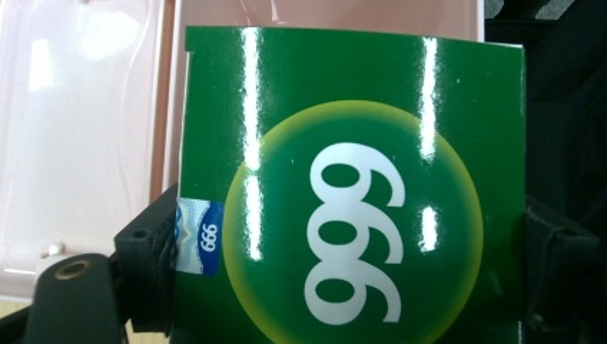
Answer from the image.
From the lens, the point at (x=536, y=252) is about 7 centimetres away.
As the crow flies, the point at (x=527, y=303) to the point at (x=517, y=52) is 6 centimetres.
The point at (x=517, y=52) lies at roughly 7 centimetres from the camera.
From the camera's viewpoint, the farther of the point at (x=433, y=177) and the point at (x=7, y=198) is the point at (x=7, y=198).
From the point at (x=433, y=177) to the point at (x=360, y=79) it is 3 centimetres.
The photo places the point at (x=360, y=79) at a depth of 7 centimetres.
